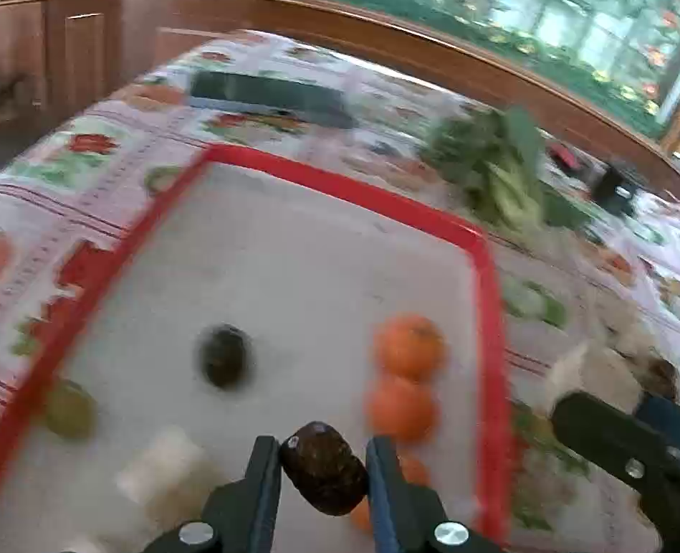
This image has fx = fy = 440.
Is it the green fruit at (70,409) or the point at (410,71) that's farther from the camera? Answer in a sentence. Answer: The point at (410,71) is the farther one.
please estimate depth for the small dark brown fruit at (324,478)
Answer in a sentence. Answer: It's roughly 107 mm from the lens.
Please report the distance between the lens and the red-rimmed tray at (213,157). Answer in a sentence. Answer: Its depth is about 286 mm.
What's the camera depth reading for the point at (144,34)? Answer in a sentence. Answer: I'd say 1115 mm.
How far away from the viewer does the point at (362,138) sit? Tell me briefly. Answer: Somewhere near 409 mm.
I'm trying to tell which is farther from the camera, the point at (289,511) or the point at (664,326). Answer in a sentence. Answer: The more distant is the point at (664,326).
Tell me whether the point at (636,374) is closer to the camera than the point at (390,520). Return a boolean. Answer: False
